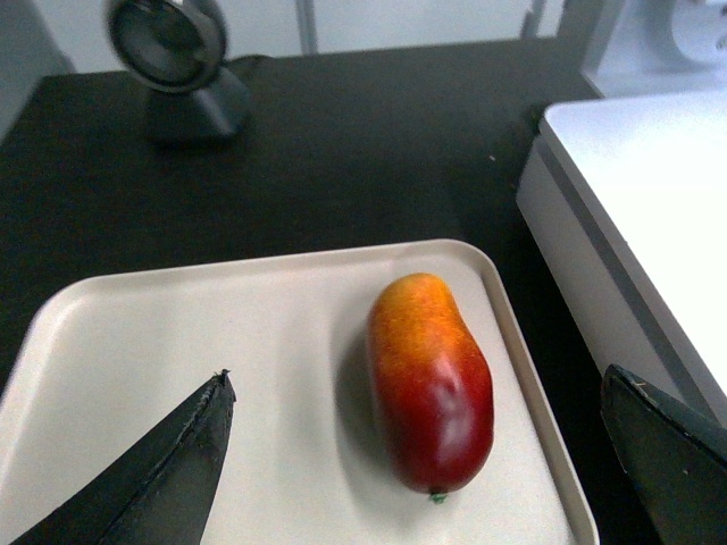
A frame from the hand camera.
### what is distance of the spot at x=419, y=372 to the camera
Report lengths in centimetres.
21.0 cm

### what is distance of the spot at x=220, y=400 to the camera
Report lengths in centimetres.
9.4 cm

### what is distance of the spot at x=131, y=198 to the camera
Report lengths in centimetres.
37.7 cm

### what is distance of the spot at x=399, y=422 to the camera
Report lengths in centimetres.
20.3 cm

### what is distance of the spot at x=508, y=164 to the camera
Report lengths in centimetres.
39.4 cm

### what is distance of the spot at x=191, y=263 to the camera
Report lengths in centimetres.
33.1 cm

